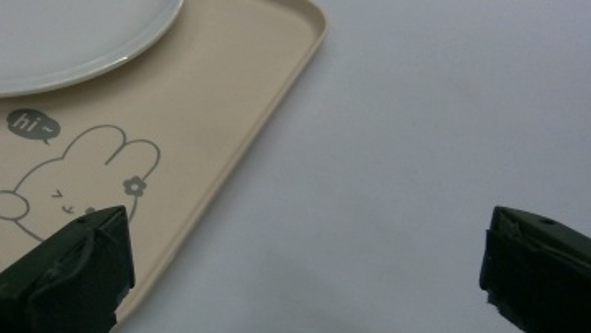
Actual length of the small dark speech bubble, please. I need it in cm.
My estimate is 3.1 cm.
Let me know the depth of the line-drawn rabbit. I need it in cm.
Roughly 17.8 cm from the viewpoint.
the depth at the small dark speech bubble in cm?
Depth: 19.7 cm.
